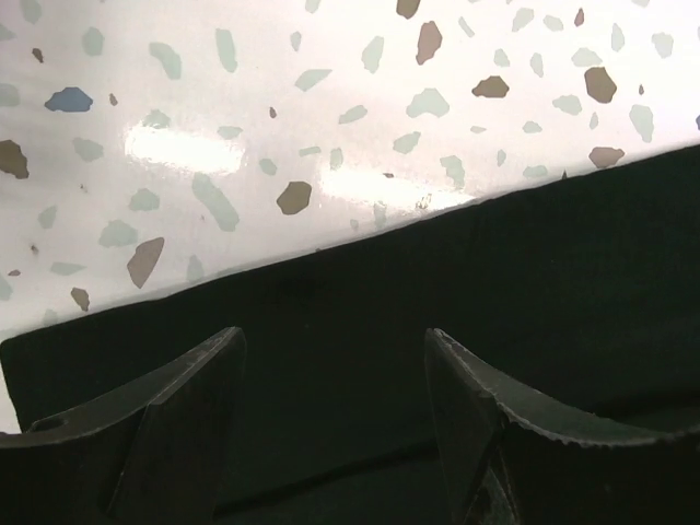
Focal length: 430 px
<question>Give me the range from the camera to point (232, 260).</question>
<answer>about 8.5 in</answer>
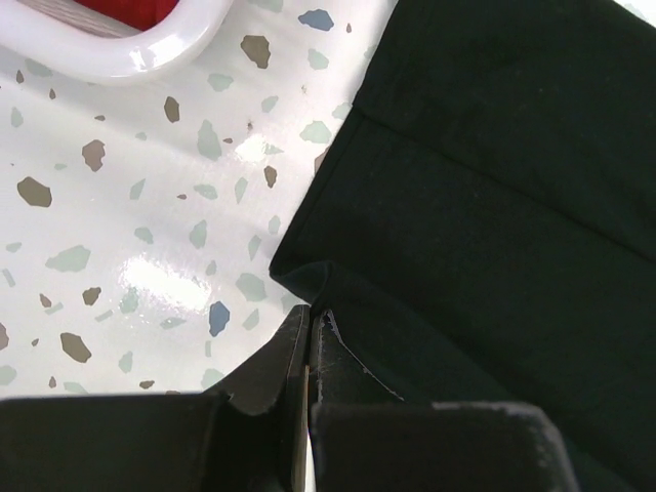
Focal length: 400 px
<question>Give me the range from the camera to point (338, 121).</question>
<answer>about 9.3 in</answer>
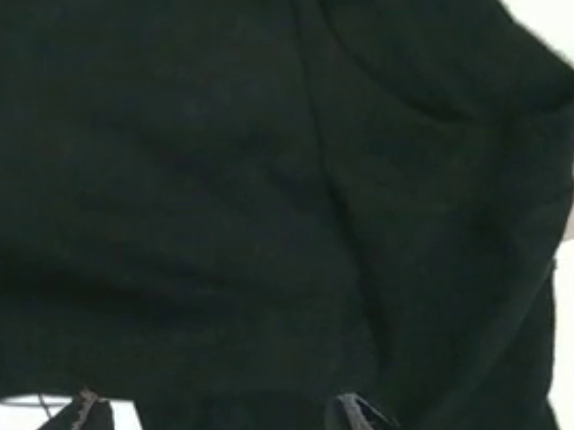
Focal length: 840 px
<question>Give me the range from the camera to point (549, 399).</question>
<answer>about 10.7 in</answer>
